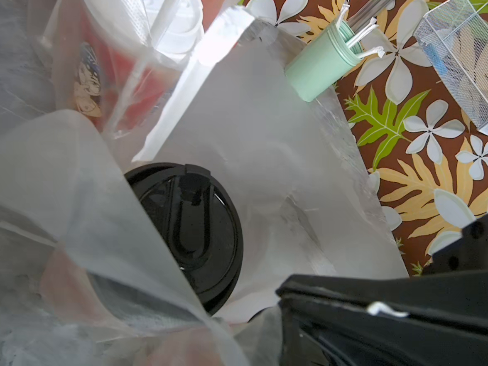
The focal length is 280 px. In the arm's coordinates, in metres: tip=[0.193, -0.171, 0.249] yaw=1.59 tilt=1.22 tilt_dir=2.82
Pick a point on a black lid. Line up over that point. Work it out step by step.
Black lid: pixel (186, 202)
Going straight down, the gripper lands at: (90, 364)
Gap right in the image: about -0.017 m (measured parallel to the ground, though from here the point appears right of the landing spot)
Gap up in the image: about 0.066 m
Image right, in the arm's axes = (cos(yaw), sin(yaw)) = (cos(1.59), sin(1.59)) = (-0.019, 1.000)
Image up, in the arm's axes = (-sin(yaw), cos(yaw)) = (-1.000, -0.019)
Move = gap right * image right + gap up * image up = -0.017 * (-0.019, 1.000) + 0.066 * (-1.000, -0.019) = (-0.066, -0.018) m
New position = tip + move = (0.193, -0.171) + (-0.066, -0.018) = (0.127, -0.189) m
Distance to move = sqrt((-0.066)^2 + (-0.018)^2) = 0.068 m
Lined up to begin with (within 0.02 m)? 0.068 >= 0.02, so no
